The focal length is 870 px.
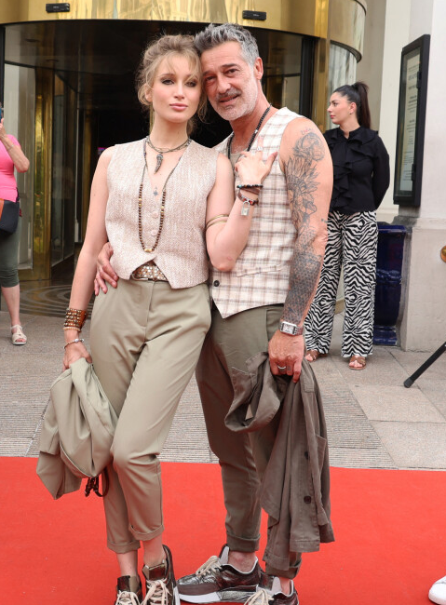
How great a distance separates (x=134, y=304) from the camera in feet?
8.76

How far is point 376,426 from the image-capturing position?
16.6 feet

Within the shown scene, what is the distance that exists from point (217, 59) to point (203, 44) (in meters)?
0.08

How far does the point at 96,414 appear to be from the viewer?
8.46ft

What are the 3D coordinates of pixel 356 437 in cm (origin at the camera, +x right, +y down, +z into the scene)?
(74, 76, 485)

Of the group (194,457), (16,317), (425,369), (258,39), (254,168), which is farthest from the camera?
(258,39)

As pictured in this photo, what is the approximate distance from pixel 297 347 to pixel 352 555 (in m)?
1.10

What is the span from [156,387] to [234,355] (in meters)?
0.29

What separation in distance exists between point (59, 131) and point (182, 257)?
7.58m

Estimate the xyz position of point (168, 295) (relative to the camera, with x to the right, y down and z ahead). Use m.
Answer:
(-0.17, -0.02, 2.66)

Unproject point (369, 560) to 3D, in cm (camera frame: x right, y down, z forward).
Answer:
(55, 97, 325)

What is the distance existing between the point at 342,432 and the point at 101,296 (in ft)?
8.40

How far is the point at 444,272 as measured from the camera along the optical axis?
7.27 metres

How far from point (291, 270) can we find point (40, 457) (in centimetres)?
97

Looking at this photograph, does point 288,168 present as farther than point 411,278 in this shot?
No

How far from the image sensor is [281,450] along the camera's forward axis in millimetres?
2668

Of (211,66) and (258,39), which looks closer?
(211,66)

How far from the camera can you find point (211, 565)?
3.01m

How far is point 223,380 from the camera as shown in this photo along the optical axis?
2857mm

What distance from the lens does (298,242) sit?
2621 mm

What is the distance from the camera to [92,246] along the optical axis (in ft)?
9.16

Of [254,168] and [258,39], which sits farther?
[258,39]

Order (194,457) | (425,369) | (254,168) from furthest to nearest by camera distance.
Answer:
(425,369) > (194,457) > (254,168)
